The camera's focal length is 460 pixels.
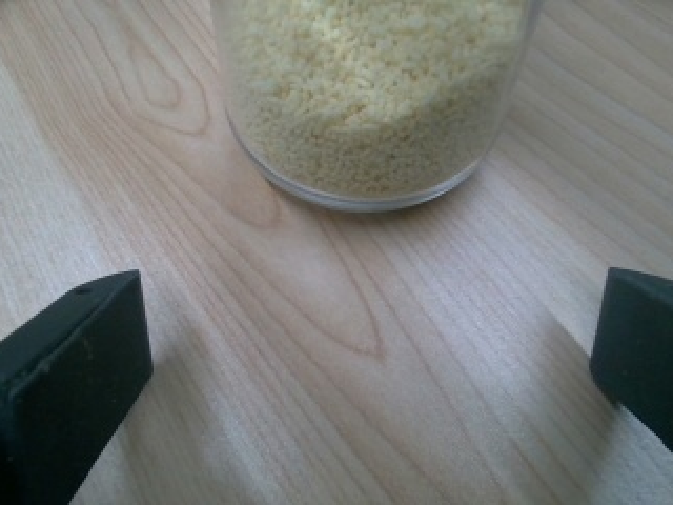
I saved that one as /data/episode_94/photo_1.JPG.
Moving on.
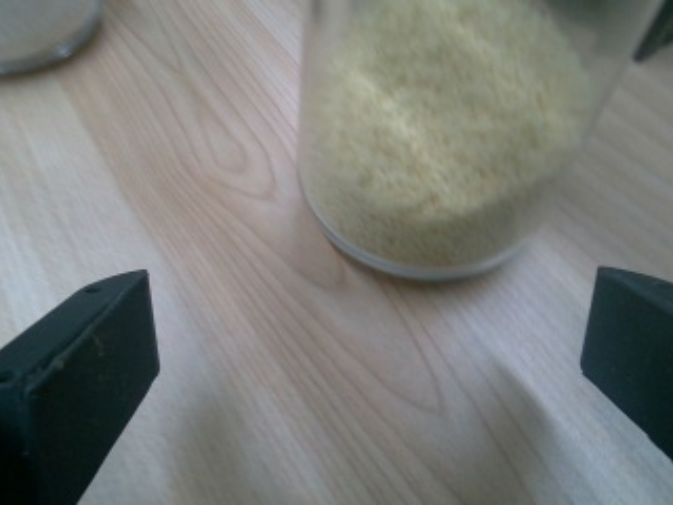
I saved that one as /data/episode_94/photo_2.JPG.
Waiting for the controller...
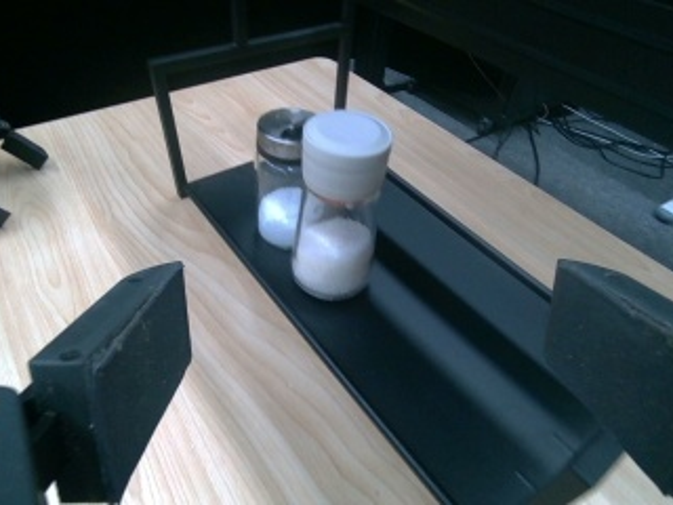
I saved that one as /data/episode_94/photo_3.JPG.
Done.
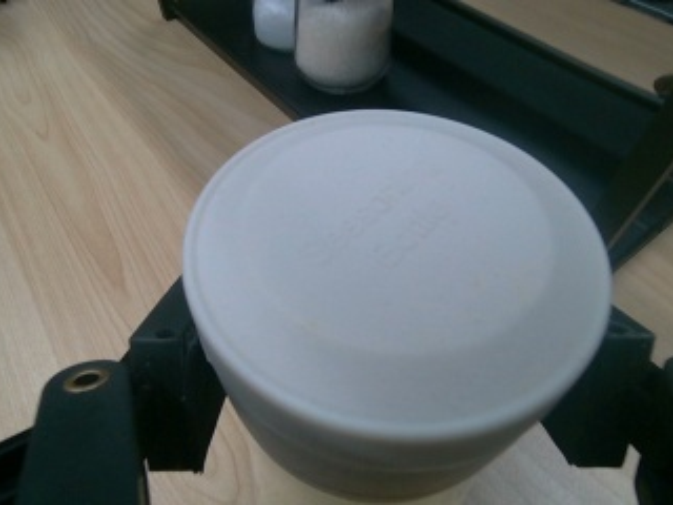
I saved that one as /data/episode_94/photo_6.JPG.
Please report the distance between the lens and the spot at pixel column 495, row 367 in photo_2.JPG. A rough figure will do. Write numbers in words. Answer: one hundred thirty-three millimetres
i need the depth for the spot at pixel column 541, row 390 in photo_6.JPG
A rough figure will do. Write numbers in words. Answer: fifty-eight millimetres
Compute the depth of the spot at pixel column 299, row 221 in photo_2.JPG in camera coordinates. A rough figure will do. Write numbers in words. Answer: one hundred fifty-six millimetres
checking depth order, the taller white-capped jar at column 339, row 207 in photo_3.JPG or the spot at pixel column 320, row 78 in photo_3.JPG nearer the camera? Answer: the taller white-capped jar at column 339, row 207 in photo_3.JPG
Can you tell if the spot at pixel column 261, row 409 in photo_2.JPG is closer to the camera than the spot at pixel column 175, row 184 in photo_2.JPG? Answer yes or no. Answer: yes
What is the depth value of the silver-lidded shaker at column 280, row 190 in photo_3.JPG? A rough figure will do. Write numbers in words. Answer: three hundred sixty millimetres
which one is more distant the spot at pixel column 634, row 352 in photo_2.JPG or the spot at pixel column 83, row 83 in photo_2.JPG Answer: the spot at pixel column 83, row 83 in photo_2.JPG
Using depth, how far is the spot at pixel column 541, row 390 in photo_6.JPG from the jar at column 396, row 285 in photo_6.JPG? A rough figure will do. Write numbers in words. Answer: twenty-three millimetres
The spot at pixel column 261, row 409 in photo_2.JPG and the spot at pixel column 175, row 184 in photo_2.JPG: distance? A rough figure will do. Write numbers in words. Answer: eighty-six millimetres
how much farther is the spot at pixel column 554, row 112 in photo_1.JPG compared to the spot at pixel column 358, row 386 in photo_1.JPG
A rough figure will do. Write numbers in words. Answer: forty-seven millimetres
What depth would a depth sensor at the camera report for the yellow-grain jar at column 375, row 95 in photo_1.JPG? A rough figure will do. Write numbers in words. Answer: ninety-six millimetres
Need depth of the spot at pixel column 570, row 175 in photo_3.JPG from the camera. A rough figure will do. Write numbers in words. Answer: one thousand seven hundred thirty-nine millimetres
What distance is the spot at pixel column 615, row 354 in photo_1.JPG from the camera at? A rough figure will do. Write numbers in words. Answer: eighty-six millimetres
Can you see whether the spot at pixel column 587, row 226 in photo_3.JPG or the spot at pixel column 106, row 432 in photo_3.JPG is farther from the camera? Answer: the spot at pixel column 587, row 226 in photo_3.JPG
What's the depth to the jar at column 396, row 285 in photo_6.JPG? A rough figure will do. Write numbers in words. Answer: sixty-seven millimetres
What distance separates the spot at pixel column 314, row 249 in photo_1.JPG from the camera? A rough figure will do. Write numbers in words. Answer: one hundred thirty millimetres
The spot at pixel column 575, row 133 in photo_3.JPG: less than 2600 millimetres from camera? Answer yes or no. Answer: yes
